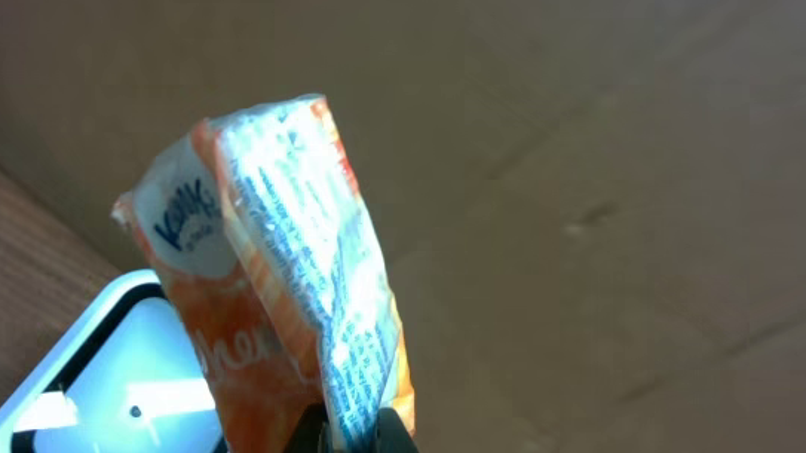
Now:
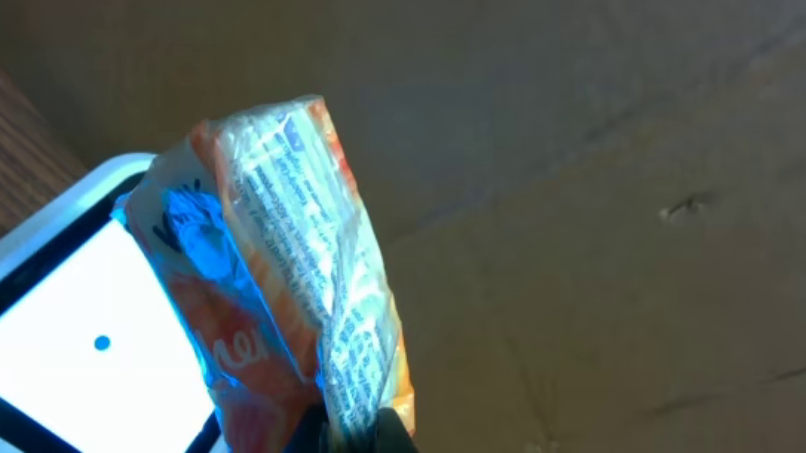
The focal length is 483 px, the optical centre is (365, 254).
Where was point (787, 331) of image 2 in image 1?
[716, 312]
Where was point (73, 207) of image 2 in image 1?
[89, 326]
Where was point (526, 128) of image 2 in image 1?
[440, 181]
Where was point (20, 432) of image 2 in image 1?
out of view
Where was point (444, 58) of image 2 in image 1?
[361, 139]
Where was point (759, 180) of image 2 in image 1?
[644, 190]
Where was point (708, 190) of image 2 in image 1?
[605, 205]
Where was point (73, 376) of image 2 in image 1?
[104, 446]
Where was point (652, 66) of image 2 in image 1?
[524, 115]
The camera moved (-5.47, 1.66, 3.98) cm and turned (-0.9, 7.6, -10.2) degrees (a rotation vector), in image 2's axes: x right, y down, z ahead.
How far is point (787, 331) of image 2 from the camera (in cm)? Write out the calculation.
Same point in image 1: (716, 312)
Lens distortion: small
With the camera's turn undone = (716, 312) rotated by (0.9, -7.6, 10.2) degrees = (612, 351)
Parallax in x = 612 - 787 = -175 px
Pixels from centre = 612 - 365 = 247 px
Depth = (focal length × move right - pixels from centre × move ahead) / parallax = (483 × (-5.47) - 247 × 3.98) / (-175) = (-2642.01 - 983.06) / (-175) = -3625.07 / (-175) = 20.7 cm
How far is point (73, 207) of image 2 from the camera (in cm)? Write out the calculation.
Same point in image 1: (89, 326)
Lens distortion: small
With the camera's turn undone = (89, 326) rotated by (0.9, -7.6, 10.2) degrees = (-12, 264)
Parallax in x = -12 - 73 = -85 px
Pixels from centre = -12 - 365 = -377 px
Depth = (focal length × move right - pixels from centre × move ahead) / parallax = (483 × (-5.47) - (-377) × 3.98) / (-85) = (-2642.01 - (-1500.46)) / (-85) = -1141.55 / (-85) = 13.4 cm
